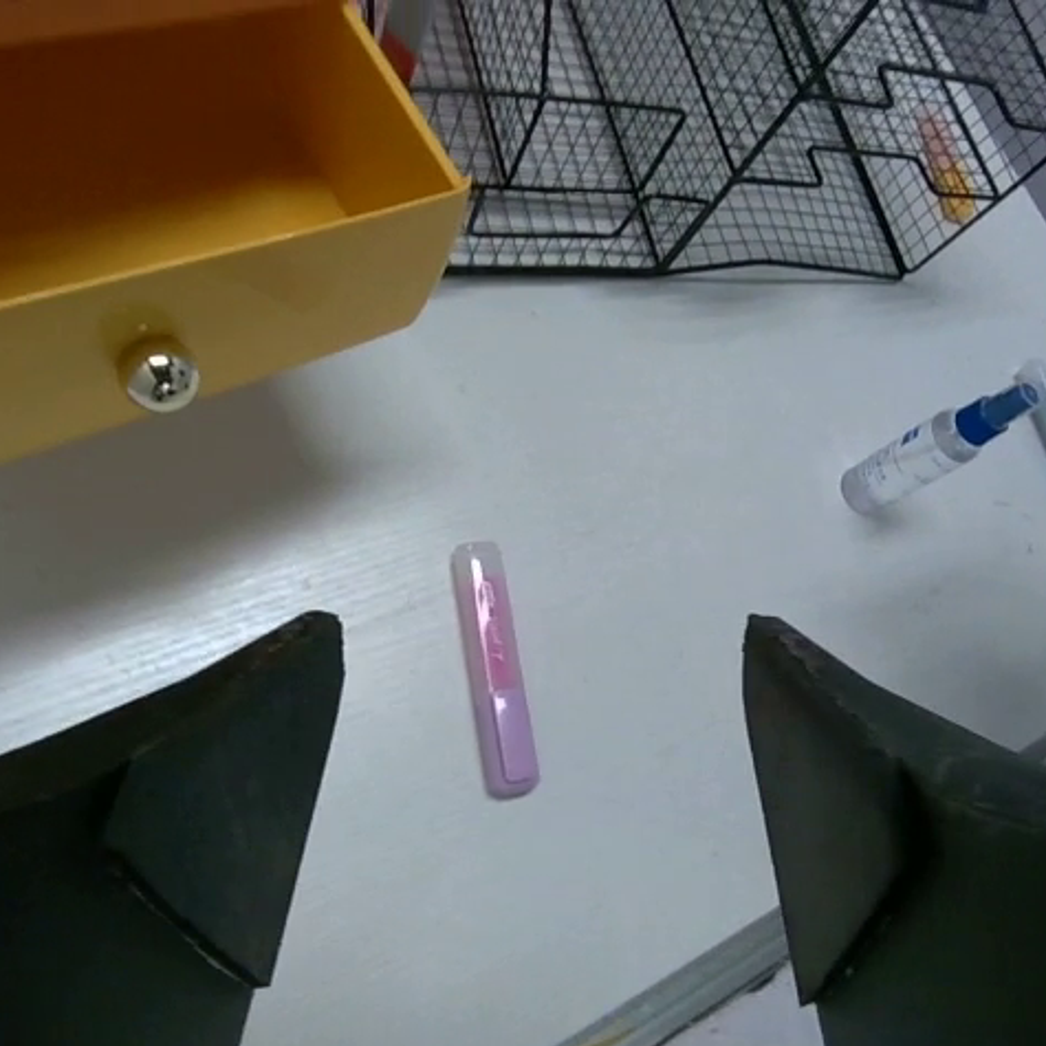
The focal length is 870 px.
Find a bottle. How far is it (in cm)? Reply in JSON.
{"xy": [945, 441], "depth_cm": 46.8}
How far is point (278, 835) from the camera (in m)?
0.12
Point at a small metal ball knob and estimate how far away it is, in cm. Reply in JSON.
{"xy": [157, 364], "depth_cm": 25.3}
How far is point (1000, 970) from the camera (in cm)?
6.2
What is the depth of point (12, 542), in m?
0.35
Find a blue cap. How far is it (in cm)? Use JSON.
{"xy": [985, 419], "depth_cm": 45.1}
